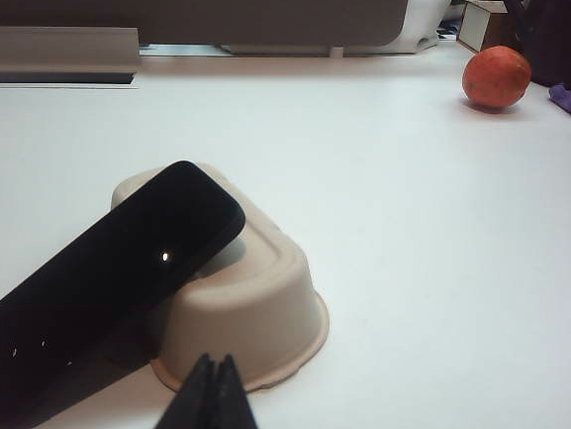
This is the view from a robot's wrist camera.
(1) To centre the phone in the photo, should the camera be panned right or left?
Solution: left
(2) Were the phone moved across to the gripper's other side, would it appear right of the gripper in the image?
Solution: yes
